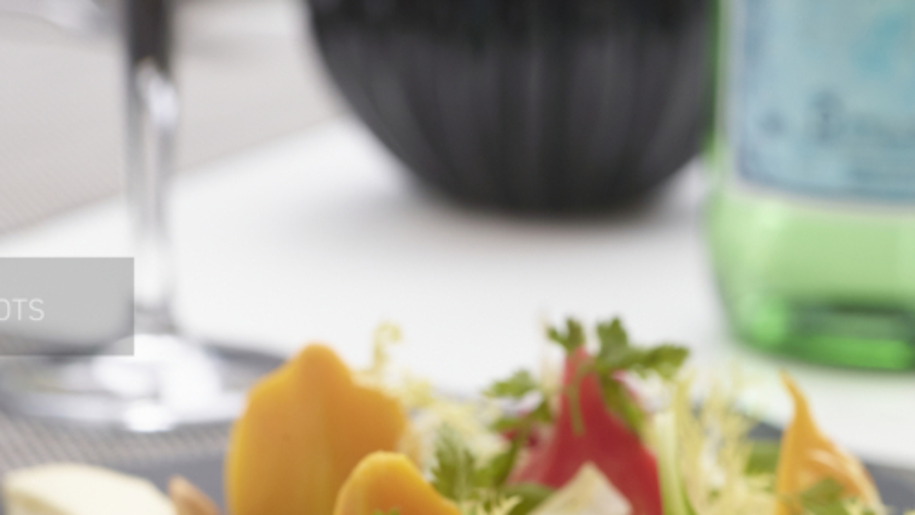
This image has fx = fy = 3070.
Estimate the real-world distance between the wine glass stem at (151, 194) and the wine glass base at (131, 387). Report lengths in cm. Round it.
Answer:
Roughly 4 centimeters
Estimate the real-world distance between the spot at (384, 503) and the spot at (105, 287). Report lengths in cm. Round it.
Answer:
Roughly 25 centimeters
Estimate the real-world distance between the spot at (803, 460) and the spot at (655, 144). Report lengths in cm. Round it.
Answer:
Roughly 28 centimeters
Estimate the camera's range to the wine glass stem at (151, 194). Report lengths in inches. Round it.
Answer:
Roughly 22 inches
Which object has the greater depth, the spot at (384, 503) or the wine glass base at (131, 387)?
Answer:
The wine glass base at (131, 387)
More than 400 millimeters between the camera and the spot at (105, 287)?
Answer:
Yep
